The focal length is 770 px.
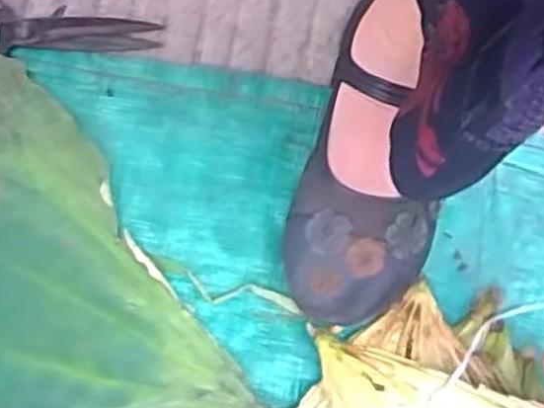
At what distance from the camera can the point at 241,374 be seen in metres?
0.478

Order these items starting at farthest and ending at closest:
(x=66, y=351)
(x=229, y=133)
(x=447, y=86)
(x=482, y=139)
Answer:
(x=229, y=133)
(x=66, y=351)
(x=447, y=86)
(x=482, y=139)

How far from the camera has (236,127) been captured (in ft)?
1.716

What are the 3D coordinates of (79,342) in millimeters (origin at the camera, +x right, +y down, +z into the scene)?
(-121, 88, 473)

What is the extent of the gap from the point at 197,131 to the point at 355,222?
0.398 ft

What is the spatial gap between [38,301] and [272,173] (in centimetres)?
17.6

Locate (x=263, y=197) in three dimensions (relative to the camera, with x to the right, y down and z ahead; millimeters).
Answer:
(-8, -5, 516)

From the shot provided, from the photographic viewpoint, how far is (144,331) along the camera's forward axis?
18.93 inches

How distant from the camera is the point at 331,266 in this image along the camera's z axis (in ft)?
1.550

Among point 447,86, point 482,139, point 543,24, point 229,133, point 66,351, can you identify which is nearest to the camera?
point 543,24

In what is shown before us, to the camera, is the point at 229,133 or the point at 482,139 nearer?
the point at 482,139

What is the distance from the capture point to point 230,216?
1.672 ft

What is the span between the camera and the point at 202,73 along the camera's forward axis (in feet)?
1.737

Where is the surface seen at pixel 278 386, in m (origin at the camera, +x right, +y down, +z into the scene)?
(0.002, 0.112, 0.486)

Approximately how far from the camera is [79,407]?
46.5 cm

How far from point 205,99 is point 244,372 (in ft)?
0.598

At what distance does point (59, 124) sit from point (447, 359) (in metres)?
0.278

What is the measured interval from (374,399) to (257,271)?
0.102 m

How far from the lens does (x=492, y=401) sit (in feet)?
1.559

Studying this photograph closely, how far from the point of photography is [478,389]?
47.7 centimetres

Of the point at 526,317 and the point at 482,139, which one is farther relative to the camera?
the point at 526,317

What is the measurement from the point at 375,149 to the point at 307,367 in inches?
5.47

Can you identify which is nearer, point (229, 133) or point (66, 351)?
point (66, 351)
